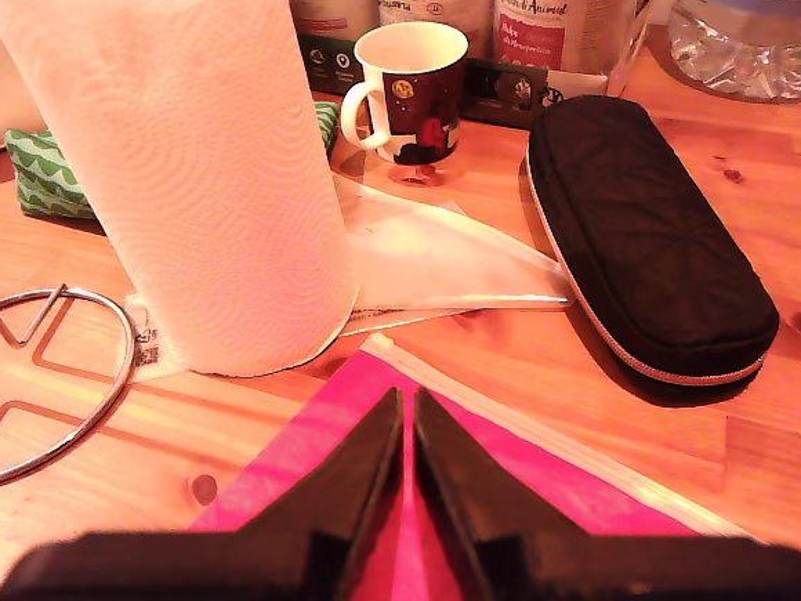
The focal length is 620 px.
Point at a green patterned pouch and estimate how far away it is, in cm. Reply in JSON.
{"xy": [49, 192], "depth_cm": 43.9}
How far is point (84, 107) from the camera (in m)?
0.228
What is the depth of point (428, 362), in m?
0.349
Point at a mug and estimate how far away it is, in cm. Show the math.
Location: (410, 58)
Opposite edges: (395, 160), (410, 23)
Apparent span = √((410 - 395)² + (160 - 23)²) = 138 px
Physical span ≈ 10.7 cm
Depth = focal length × physical span / apparent span = 620 × 10.7 / 138 = 48.1 cm
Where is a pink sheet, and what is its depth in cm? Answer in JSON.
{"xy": [408, 569], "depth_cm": 27.0}
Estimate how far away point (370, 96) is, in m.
0.447
